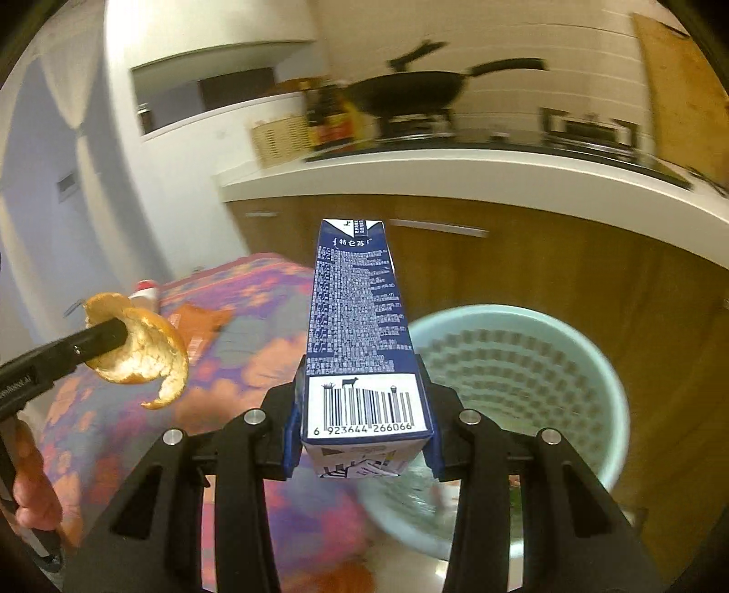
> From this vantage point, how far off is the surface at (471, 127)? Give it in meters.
0.718 metres
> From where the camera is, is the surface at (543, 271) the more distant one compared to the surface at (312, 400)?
Yes
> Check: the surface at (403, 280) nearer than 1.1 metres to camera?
Yes
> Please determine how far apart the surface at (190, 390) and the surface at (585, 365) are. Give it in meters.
0.404 metres
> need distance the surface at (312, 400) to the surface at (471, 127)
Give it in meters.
0.923 metres
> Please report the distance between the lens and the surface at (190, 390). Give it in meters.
0.226 metres
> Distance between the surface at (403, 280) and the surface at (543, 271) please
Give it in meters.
0.243 metres
